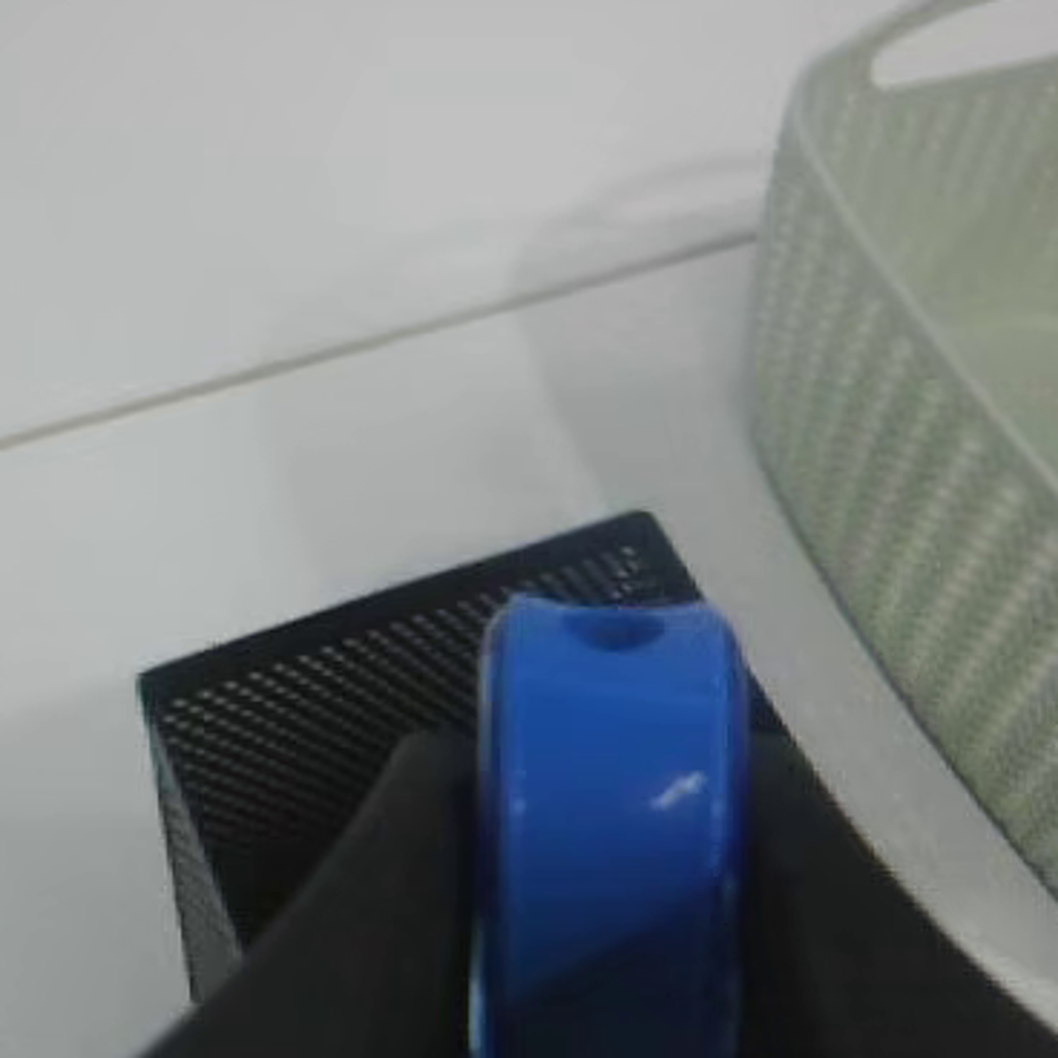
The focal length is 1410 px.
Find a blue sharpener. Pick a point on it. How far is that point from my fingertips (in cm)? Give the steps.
Where the fingertips would meet: at (600, 842), depth ≈ 12.0 cm
Blue sharpener: at (608, 921), depth ≈ 9.6 cm
Ahead = object depth - fingertip depth = 9.6 - 12.0 = -2.4 cm
Right of the fingertips ≈ 0.0 cm
Down from the fingertips ≈ -0.1 cm
Straight-line distance = sqrt(ahead^2 + right^2 + down^2) = sqrt((-2.4)^2 + 0.0^2 + (-0.1)^2) = 2.4 cm
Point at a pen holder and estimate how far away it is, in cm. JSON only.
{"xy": [329, 723], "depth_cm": 19.7}
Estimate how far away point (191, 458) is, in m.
0.321
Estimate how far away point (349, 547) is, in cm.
31.4
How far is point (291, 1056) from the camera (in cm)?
7.4
